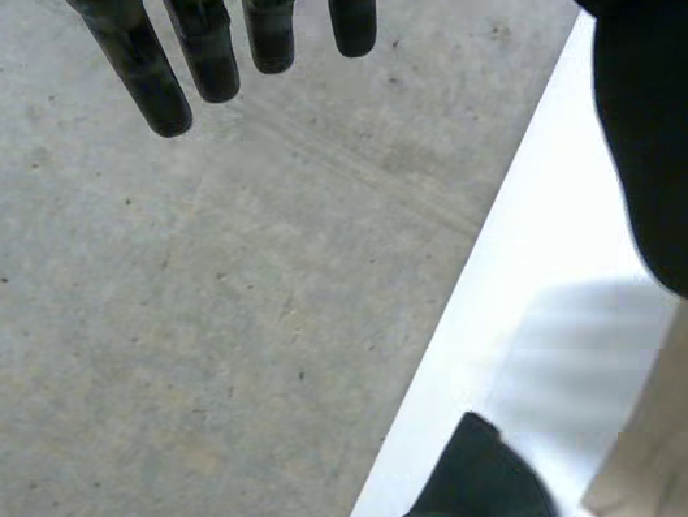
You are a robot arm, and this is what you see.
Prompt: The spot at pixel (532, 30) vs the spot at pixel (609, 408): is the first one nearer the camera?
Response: Nope.

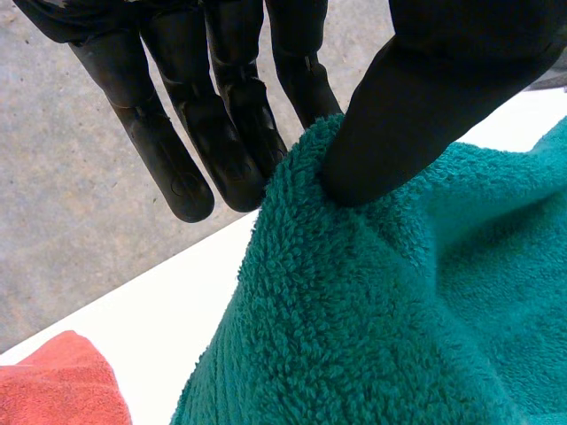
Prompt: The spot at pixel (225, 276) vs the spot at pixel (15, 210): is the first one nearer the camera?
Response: Yep.

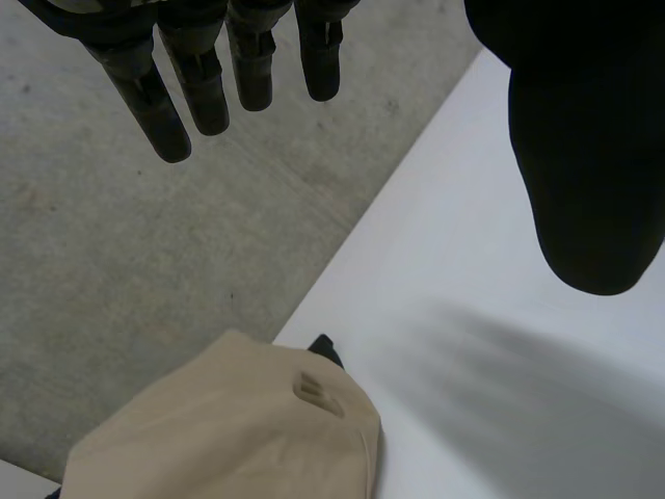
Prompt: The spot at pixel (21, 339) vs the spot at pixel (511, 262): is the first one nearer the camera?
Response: Nope.

